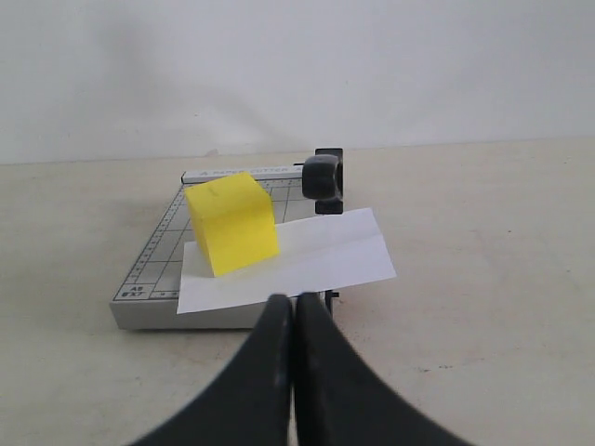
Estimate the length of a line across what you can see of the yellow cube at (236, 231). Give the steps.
True span ≈ 8.3 cm
Edge pixels: (221, 177), (246, 265)
Apparent span = sqrt((246 - 221)^2 + (265 - 177)^2) = 91 px
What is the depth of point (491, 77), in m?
0.605
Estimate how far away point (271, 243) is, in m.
0.404
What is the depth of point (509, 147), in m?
0.635
